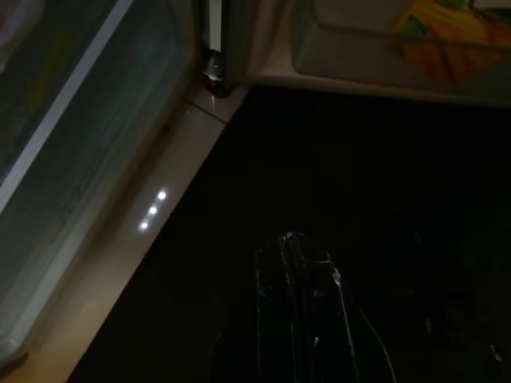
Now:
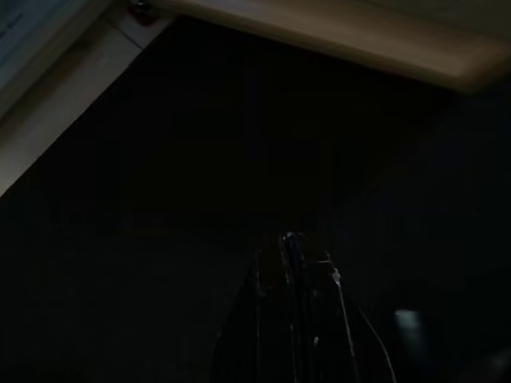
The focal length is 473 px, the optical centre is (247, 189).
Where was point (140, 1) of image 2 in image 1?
[220, 77]
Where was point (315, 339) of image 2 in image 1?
on the gripper
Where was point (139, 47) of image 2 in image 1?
[223, 122]
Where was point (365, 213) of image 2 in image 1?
[469, 250]
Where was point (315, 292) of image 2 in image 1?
on the gripper
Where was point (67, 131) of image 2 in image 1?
[168, 221]
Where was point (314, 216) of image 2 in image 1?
[422, 262]
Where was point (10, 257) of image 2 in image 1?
[141, 357]
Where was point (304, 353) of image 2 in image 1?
on the gripper
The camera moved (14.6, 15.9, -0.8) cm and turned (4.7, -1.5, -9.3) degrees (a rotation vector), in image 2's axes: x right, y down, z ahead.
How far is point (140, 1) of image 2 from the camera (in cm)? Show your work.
Same point in image 1: (220, 77)
Lens distortion: small
With the camera's turn undone = (220, 77) rotated by (-4.7, 1.5, 9.3) degrees = (248, 115)
Shift in y = 115 - 1 = 114 px
Pixels from centre = 115 - 189 = -74 px
Depth = (focal length * move down - pixels from centre * move ahead) / shift = (473 * 15.9 - (-74) * (-0.8)) / 114 = (7520.7 - 59.2) / 114 = 7461.5 / 114 = 65.5 cm
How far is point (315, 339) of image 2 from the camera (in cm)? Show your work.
Same point in image 1: it moves with the camera, so can't triangulate
Depth ~ 7.6 cm
